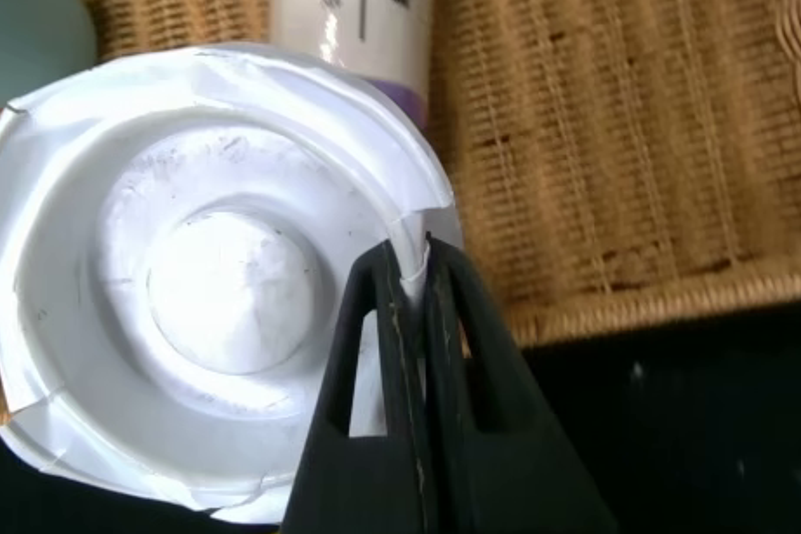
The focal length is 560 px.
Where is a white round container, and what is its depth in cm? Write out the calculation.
Pixel: (191, 178)
Edges: (41, 469), (307, 57)
Span in the image = √((307 - 41)² + (469 - 57)²) = 490 px
True span ≈ 10.7 cm
Distance from the camera = focal length · true span / span in the image = 560 · 10.7 / 490 = 12.2 cm
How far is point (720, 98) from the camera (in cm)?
23.7
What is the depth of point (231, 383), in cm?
13.3
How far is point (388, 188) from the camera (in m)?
0.112
